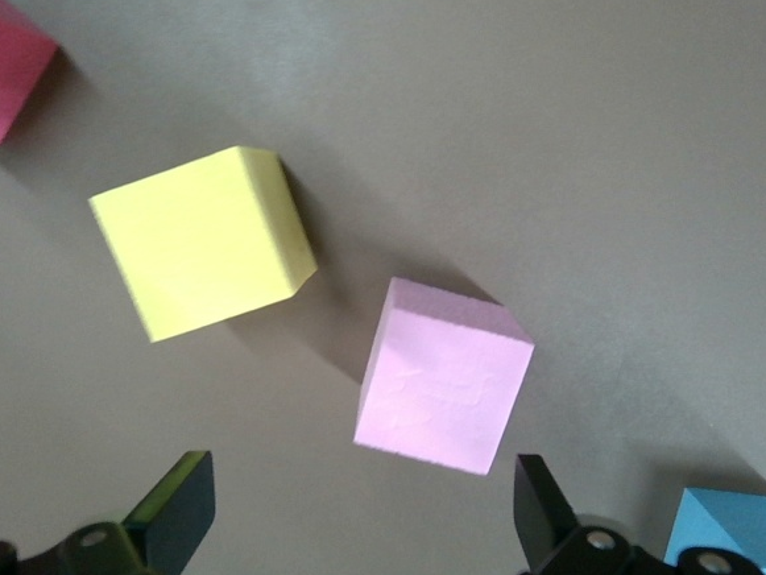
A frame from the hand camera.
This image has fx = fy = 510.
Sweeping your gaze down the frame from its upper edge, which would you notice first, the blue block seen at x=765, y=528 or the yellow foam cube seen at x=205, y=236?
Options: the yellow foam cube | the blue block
the yellow foam cube

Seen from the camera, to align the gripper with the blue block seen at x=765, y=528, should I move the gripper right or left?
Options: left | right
right

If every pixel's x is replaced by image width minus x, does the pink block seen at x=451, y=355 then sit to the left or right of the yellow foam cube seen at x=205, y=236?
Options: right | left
left

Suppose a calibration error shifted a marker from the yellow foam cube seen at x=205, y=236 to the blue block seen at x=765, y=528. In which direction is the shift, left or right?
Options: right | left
right

